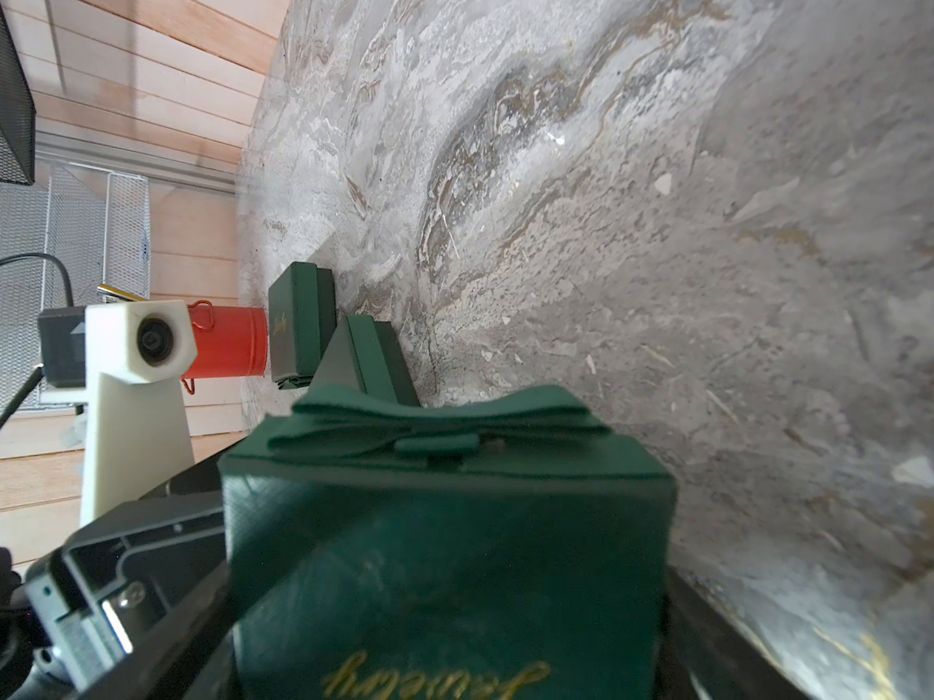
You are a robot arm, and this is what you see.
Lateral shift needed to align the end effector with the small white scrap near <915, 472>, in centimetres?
9.9 right

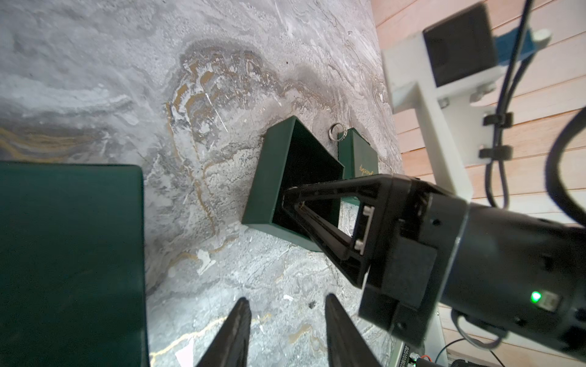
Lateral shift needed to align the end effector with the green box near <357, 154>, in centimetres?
8.8 right

